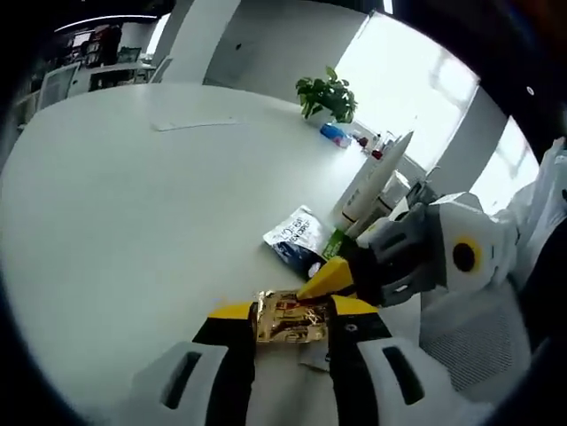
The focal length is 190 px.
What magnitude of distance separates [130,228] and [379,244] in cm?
22.7

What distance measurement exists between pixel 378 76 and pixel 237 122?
2.38 meters

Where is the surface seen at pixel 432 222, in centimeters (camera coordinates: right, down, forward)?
(11.6, 0.8, 11.6)

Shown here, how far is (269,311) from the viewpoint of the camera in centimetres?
11.1

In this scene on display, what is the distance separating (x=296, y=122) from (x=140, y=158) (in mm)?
730

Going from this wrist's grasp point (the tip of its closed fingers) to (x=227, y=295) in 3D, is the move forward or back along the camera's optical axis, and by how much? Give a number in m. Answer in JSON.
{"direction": "forward", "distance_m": 0.020}

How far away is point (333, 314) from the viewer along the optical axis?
0.08 m

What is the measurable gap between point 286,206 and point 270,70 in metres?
2.94

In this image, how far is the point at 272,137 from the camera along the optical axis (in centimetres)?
49.5

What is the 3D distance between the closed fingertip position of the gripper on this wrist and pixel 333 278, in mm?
38

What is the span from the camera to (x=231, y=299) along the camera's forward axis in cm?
14.3

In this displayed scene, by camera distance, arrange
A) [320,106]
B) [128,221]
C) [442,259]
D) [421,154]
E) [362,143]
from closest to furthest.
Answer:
1. [442,259]
2. [128,221]
3. [320,106]
4. [362,143]
5. [421,154]

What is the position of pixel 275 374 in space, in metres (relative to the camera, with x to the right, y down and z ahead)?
(-0.009, 0.127, 0.107)

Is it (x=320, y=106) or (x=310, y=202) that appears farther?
(x=320, y=106)

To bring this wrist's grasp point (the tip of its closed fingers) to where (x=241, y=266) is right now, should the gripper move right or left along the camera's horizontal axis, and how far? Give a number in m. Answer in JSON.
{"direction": "left", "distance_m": 0.041}

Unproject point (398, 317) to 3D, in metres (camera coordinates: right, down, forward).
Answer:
(0.157, 0.147, 0.200)

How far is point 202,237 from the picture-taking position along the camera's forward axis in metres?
0.17

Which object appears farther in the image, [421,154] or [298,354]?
[421,154]

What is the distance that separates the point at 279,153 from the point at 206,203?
0.25 meters

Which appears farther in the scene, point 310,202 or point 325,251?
point 310,202

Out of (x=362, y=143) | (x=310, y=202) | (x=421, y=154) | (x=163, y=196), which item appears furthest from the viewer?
(x=421, y=154)

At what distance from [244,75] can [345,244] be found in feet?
10.67

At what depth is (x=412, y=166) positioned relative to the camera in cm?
199.5

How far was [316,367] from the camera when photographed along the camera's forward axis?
4.76 inches

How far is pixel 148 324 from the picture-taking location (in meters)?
0.09

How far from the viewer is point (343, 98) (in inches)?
33.65

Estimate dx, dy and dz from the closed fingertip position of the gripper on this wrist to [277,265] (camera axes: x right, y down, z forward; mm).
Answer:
(-7, 5, 68)
